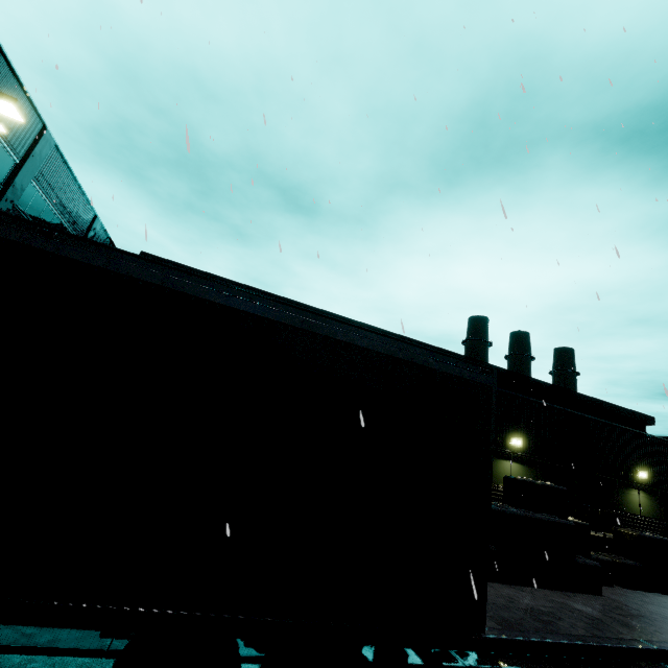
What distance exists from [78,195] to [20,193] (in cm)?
565

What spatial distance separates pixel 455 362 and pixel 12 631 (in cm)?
600

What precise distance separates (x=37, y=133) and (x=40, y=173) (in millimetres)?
2033

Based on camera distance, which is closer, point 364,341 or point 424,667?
point 364,341

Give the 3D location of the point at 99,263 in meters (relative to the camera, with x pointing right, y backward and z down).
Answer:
(-2.12, -3.02, -0.64)

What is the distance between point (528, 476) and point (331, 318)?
15.5m

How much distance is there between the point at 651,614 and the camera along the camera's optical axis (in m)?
9.19

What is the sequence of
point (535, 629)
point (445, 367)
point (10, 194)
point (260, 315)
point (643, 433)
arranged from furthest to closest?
1. point (643, 433)
2. point (10, 194)
3. point (535, 629)
4. point (445, 367)
5. point (260, 315)

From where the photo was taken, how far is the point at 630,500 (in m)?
16.4

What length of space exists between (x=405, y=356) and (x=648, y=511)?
70.1 ft

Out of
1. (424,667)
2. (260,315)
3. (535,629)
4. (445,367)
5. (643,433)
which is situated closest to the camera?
(260,315)

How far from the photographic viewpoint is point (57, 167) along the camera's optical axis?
1923 centimetres

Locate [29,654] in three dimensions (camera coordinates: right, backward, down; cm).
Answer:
(-331, -363, 349)

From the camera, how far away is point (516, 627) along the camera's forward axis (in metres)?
6.38

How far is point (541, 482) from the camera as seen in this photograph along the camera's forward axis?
1155 centimetres

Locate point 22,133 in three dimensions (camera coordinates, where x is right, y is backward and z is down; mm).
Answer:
(-15027, -16109, -9691)

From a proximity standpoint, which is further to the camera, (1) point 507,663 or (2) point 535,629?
(2) point 535,629

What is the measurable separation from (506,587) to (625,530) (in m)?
7.79

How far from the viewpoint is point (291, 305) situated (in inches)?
139

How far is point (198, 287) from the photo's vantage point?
3.25m

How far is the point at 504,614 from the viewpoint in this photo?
6.93m

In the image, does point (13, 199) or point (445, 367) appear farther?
point (13, 199)

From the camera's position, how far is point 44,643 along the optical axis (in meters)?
3.75
